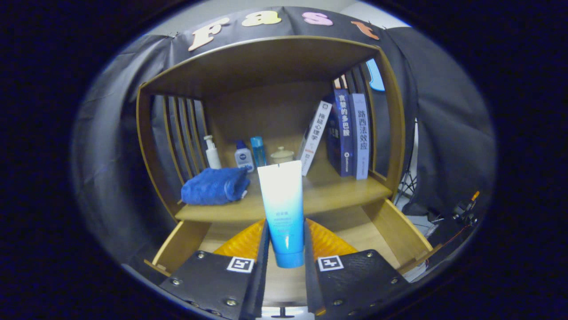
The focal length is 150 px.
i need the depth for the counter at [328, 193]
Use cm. 31.8 centimeters
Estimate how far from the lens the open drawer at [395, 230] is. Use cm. 20.6 centimeters
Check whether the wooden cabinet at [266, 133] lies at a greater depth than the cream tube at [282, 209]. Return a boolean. true
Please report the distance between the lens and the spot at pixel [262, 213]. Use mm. 277 millimeters
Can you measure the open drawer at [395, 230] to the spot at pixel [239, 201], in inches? 14.2 inches
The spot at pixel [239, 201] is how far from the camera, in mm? 327 millimeters
